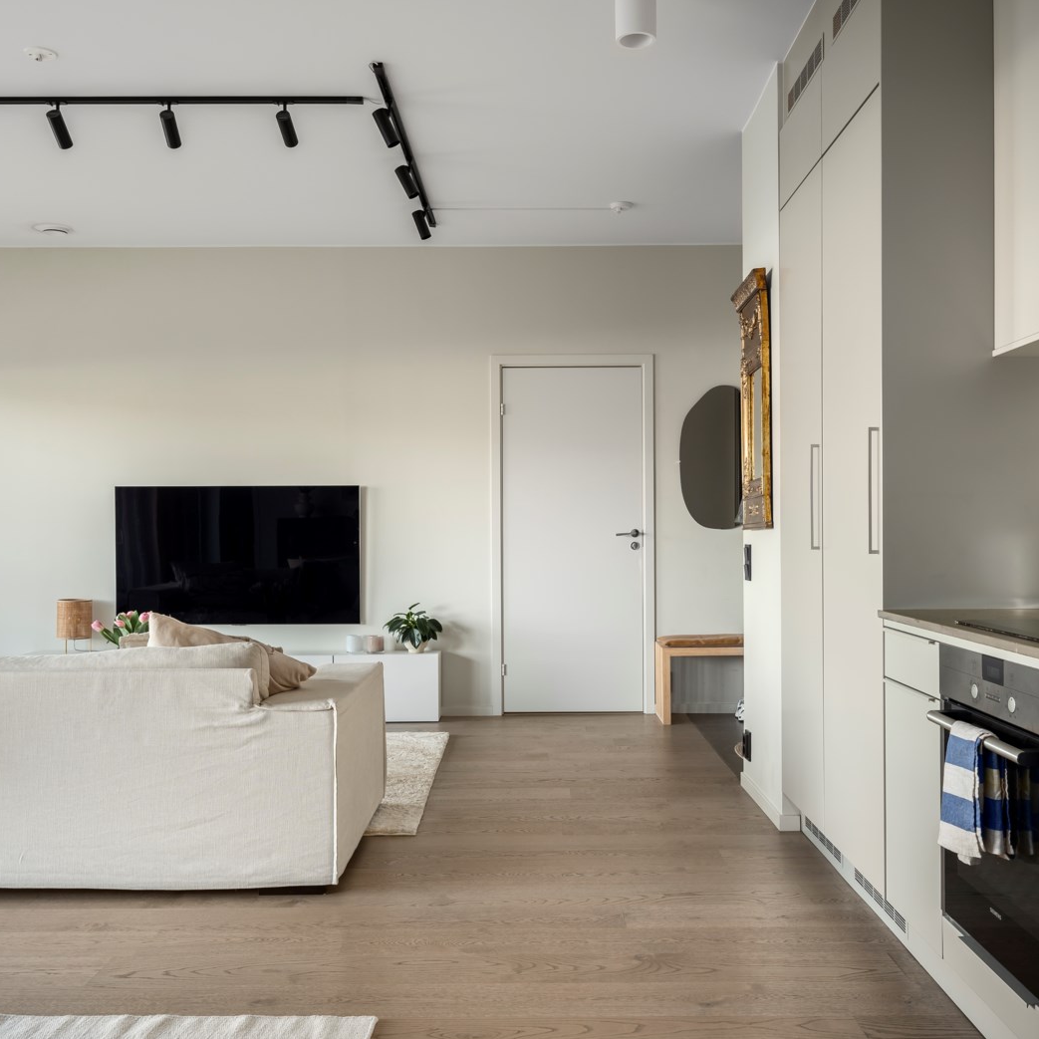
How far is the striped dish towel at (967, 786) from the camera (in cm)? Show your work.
Opposite edges: (955, 720), (977, 861)
Physical span ≈ 28.6 cm
Span in the image = √((977 - 955)² + (861 - 720)²) = 143 px
Focal length ≈ 1080 px
Depth = focal length · physical span / span in the image = 1080 · 28.6 / 143 = 216.0 cm
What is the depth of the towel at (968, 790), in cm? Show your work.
Opposite edges: (955, 720), (976, 862)
Physical span ≈ 28.8 cm
Span in the image = √((976 - 955)² + (862 - 720)²) = 144 px
Depth = focal length · physical span / span in the image = 1080 · 28.8 / 144 = 216.0 cm
